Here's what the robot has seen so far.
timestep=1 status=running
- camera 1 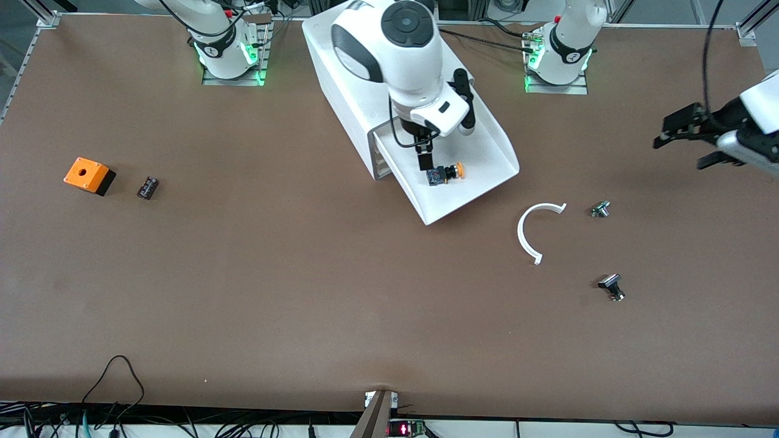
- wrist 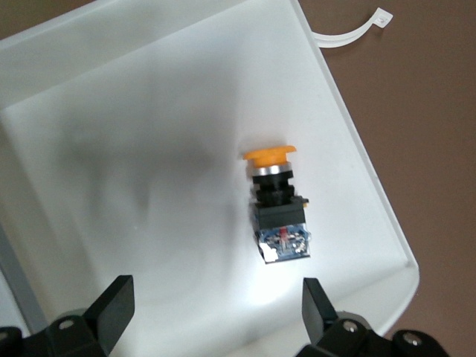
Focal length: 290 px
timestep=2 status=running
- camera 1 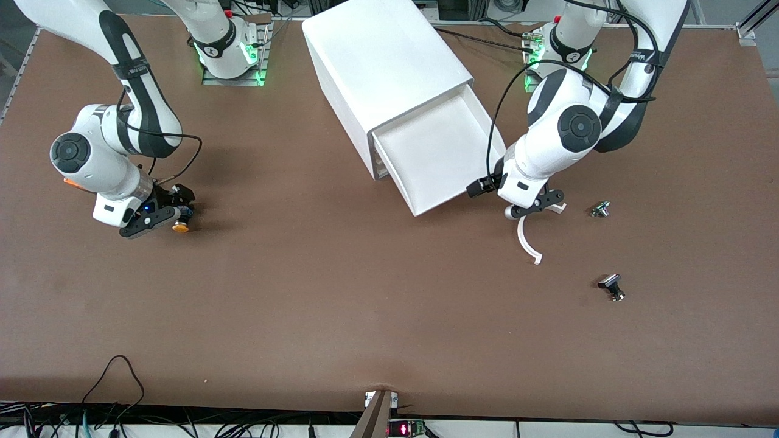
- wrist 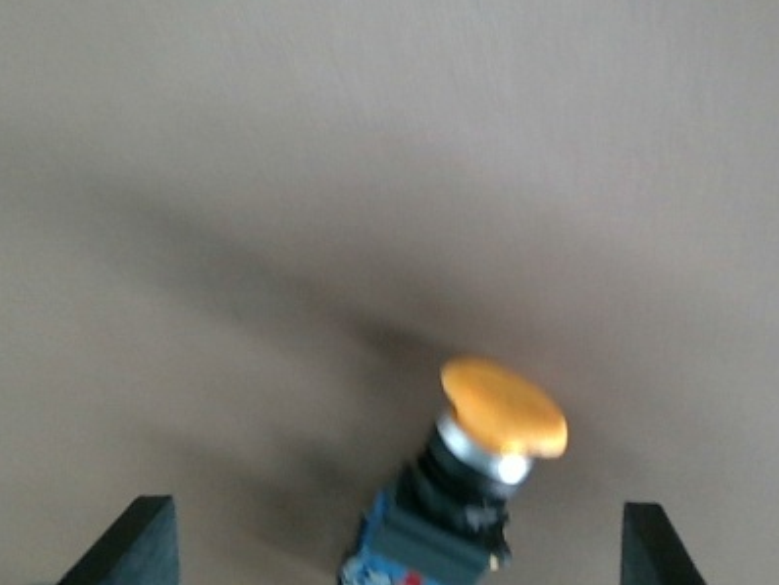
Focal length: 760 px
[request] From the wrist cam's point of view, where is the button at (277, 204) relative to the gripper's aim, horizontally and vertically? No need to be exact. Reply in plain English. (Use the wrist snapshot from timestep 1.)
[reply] Correction is 38 millimetres to the right and 37 millimetres up.
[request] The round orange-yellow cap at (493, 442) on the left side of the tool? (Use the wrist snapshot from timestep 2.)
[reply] no
